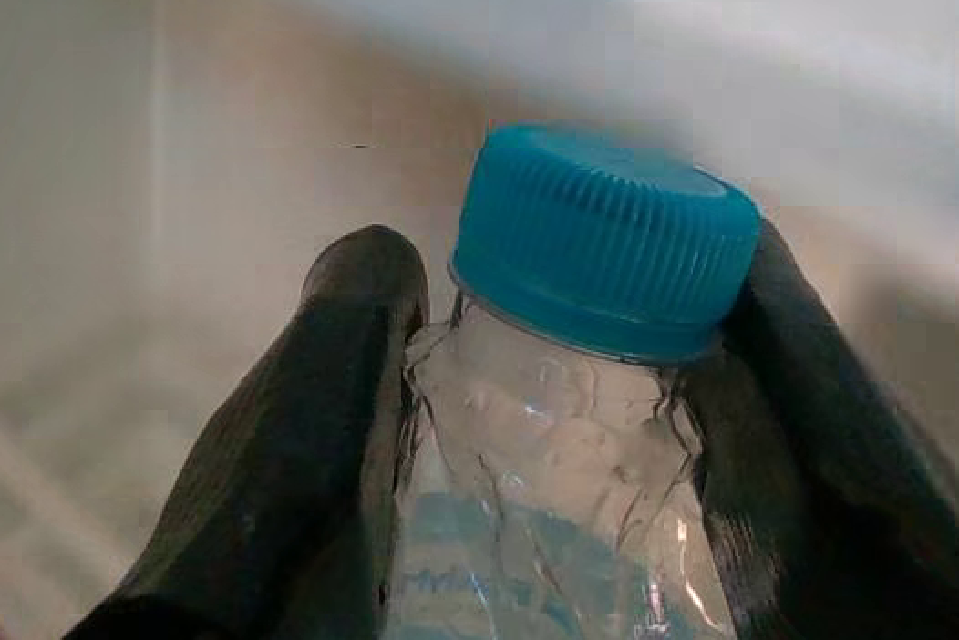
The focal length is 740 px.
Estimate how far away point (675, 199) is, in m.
0.064
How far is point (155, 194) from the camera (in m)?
0.281
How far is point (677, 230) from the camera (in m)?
0.064
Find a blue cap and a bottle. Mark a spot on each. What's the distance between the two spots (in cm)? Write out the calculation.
Blue cap: pixel (604, 245), depth ≈ 6.6 cm
Bottle: pixel (631, 309), depth ≈ 6.9 cm
Difference across the image ≈ 0.7 cm
Depth difference = 6.9 − 6.6 = 0.3 cm
Straight-line distance = √(difference across the image² + depth difference²) = √(0.7² + 0.3²) = 0.8 cm
